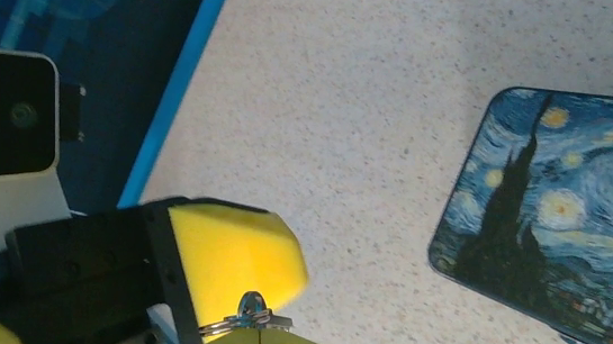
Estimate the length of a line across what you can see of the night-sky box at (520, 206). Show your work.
True size ≈ 13.6 cm
Endpoints: (520, 87), (520, 310)
Apparent size = 310 − 87 = 223 px
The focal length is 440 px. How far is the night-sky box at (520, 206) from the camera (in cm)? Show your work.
Depth = focal length × true size / apparent size = 440 × 13.6 / 223 = 26.8 cm
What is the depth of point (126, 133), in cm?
73.7
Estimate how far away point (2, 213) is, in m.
0.156
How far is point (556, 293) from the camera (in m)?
0.233
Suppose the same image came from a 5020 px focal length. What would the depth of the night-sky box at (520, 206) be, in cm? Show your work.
Depth = focal length × true size / apparent size = 5020 × 13.6 / 223 = 306.2 cm
